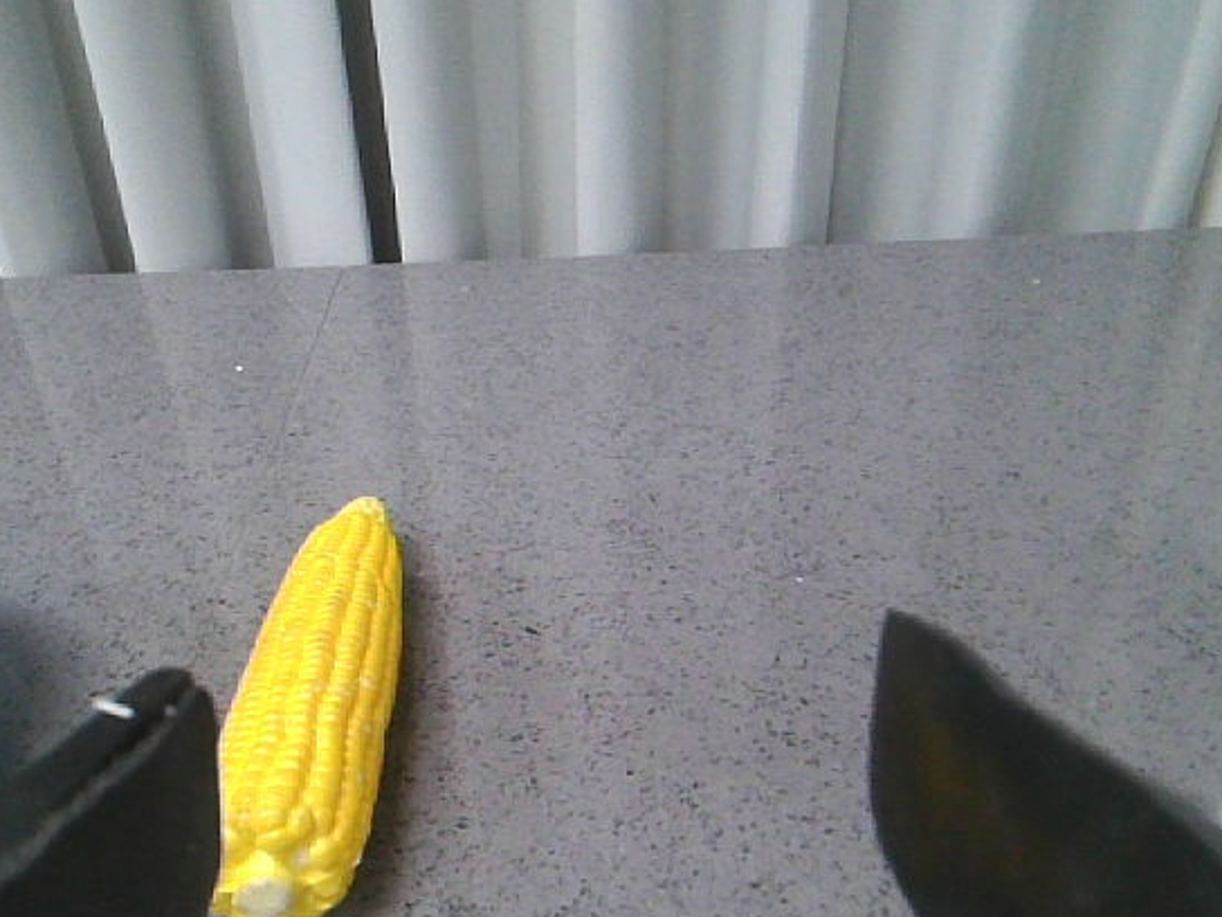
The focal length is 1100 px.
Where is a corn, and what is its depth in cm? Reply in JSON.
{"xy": [304, 731], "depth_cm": 30.4}
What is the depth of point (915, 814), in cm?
10.6
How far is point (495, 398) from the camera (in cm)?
55.5
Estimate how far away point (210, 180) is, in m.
0.716
